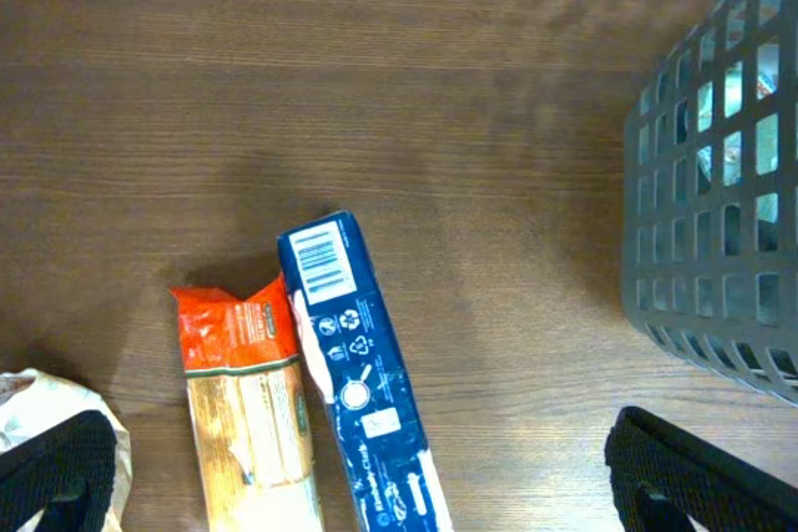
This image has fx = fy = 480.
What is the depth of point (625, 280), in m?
0.37
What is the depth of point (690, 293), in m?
0.27
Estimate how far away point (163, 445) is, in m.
0.36
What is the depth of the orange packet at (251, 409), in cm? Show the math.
Real size ≈ 8.4 cm
Edge pixels: (191, 418), (305, 401)
Size in the image = √((305 - 191)² + (418 - 401)²) = 115 px
Depth = focal length · real size / size in the image = 480 · 8.4 / 115 = 35.1 cm
